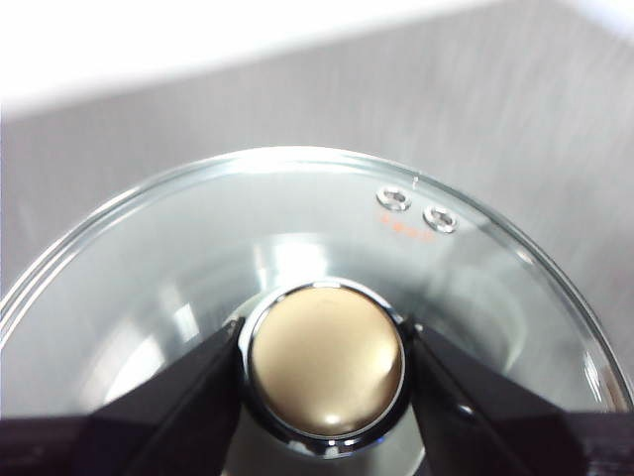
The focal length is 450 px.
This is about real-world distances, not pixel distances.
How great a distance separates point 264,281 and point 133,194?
0.057m

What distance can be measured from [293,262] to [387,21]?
70.8 centimetres

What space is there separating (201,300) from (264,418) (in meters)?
0.079

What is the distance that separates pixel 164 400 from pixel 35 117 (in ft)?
1.983

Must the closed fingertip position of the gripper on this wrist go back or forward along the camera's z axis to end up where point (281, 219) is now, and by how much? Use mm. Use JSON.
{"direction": "forward", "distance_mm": 41}

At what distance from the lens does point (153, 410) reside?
81 mm

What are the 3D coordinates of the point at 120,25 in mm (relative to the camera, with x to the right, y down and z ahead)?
(-244, -256, 542)

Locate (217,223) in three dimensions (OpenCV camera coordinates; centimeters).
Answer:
(-4.1, -0.6, 17.2)

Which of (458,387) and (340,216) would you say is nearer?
(458,387)

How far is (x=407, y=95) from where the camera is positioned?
64.7cm

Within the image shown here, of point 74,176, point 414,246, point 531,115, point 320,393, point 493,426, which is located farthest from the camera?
point 531,115

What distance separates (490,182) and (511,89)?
8.30 inches

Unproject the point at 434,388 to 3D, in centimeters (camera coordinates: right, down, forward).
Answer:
(2.4, 3.3, 9.9)

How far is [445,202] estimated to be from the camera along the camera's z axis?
6.95 inches

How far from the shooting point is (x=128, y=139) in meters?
0.549

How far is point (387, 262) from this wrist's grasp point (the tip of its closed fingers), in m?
0.052

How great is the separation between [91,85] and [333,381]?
612mm

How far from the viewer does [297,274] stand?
0.567ft

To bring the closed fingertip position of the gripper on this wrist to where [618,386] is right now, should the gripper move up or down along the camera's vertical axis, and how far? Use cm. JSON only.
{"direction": "down", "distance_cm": 2.1}

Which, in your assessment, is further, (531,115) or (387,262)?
(531,115)

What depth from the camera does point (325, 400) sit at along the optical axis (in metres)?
0.094

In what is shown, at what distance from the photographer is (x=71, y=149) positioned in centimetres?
53.3

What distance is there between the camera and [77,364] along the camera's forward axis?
0.147 meters

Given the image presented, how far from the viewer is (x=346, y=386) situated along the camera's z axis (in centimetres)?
9.6

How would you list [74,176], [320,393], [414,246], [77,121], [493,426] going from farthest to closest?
[77,121]
[74,176]
[414,246]
[320,393]
[493,426]

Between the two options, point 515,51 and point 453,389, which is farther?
point 515,51

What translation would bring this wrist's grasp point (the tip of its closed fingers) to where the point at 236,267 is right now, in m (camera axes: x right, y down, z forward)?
(-0.033, -0.016, 0.039)
